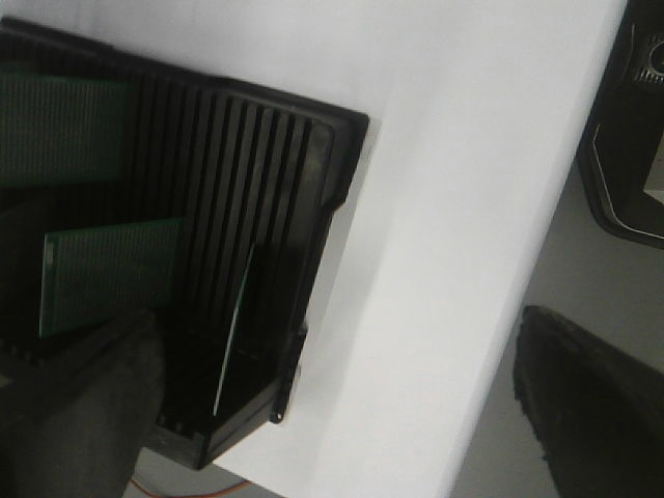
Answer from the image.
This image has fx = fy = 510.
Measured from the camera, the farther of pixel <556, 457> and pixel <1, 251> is pixel <1, 251>.
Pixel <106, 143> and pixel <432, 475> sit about twenty-seven centimetres from each other.
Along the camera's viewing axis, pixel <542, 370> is ten centimetres out.
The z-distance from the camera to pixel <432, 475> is thirty-one centimetres.
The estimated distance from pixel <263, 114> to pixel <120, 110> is nine centimetres.
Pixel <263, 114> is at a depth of twenty-seven centimetres.
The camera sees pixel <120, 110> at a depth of twenty-nine centimetres.
